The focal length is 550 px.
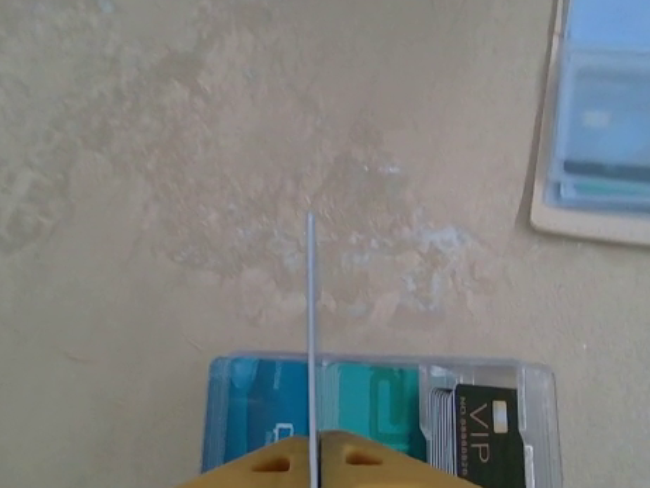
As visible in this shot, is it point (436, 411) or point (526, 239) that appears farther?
point (526, 239)

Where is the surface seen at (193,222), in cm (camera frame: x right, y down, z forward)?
(-6.8, -1.1, 28.2)

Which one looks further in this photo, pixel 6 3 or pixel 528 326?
pixel 6 3

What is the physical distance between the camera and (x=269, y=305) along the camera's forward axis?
0.854ft

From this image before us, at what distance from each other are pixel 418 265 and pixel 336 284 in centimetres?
3.9

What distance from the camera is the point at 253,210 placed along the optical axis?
0.277 metres

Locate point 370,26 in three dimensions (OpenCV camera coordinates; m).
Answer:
(0.024, -0.116, 0.295)

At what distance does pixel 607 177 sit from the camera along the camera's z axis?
0.238 meters

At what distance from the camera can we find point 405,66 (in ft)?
0.931

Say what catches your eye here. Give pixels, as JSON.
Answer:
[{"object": "thin card", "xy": [311, 329]}, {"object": "clear plastic tray", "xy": [543, 416]}]

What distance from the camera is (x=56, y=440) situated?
0.860 ft

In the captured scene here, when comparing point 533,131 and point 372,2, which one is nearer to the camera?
point 533,131

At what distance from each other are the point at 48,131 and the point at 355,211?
7.64 inches

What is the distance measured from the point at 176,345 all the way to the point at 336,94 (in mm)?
151

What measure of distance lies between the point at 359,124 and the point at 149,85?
12.8cm

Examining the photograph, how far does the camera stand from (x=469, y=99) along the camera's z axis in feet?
0.889

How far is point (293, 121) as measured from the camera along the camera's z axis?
28.8cm

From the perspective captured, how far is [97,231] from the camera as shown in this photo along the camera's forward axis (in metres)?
0.293
